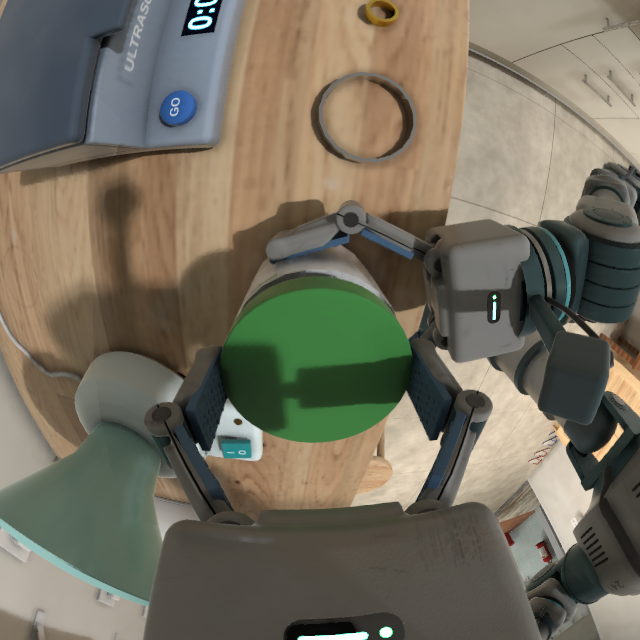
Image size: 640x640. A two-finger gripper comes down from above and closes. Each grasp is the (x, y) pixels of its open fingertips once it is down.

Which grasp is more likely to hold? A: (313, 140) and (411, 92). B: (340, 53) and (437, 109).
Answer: A

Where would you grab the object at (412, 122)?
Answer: [[317, 78], [412, 162]]

